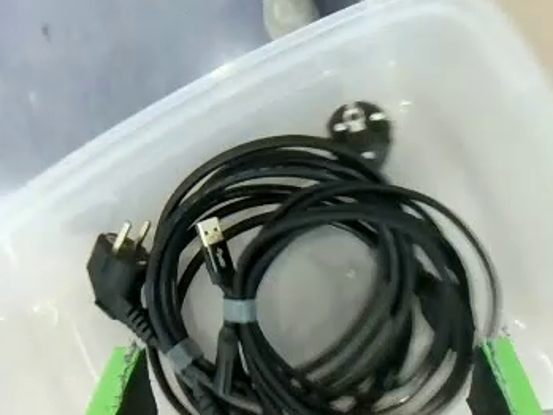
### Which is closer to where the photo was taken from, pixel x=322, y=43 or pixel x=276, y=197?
Pixel x=322, y=43, I think.

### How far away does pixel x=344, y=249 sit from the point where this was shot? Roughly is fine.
It's about 333 millimetres away.

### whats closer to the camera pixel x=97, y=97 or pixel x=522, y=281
Closer: pixel x=522, y=281

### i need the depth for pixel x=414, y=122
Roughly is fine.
About 330 millimetres from the camera.

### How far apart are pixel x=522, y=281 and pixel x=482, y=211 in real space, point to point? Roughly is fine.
approx 49 millimetres

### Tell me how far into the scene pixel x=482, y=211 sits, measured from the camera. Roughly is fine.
Pixel x=482, y=211 sits about 322 millimetres away.

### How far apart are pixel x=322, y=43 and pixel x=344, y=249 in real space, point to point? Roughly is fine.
The distance is about 130 millimetres.

